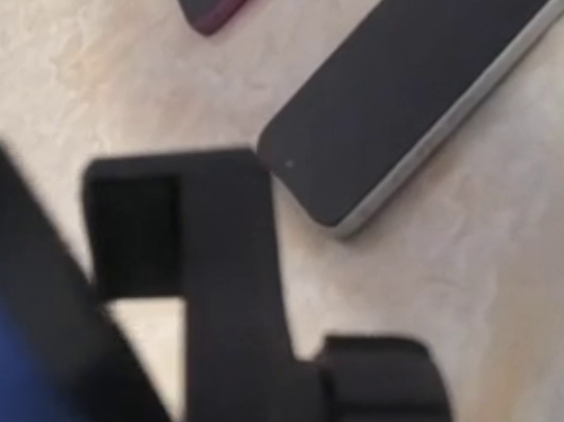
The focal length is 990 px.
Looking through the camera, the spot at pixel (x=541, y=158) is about 30.5 cm away.
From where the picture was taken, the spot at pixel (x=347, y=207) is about 33.6 cm away.
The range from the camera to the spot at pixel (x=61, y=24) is 59.2 cm.
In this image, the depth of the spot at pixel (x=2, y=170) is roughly 14.0 cm.
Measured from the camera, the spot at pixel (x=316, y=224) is 35.8 cm away.
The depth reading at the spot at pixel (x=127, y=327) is 40.3 cm.
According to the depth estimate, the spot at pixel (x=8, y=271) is 13.1 cm from the camera.
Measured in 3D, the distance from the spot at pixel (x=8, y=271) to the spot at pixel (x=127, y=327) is 27.6 cm.
